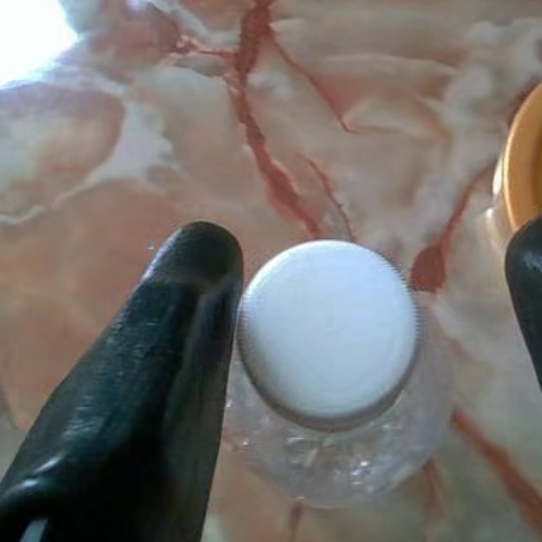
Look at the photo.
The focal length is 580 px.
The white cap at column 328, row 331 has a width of 2.9 cm.
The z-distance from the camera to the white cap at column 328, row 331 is 9.4 cm.
